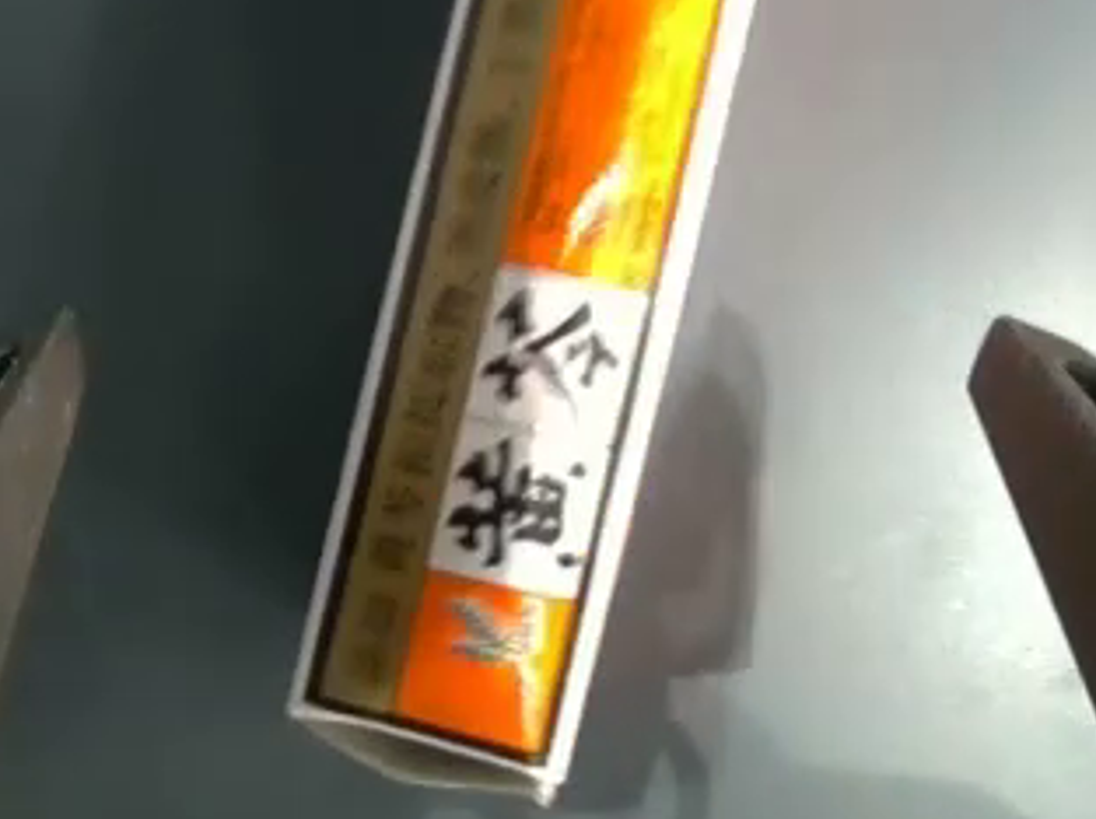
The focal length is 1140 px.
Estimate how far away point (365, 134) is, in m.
0.185
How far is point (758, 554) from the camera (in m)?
0.174
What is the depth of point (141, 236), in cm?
18.7
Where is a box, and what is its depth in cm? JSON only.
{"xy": [526, 369], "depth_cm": 13.2}
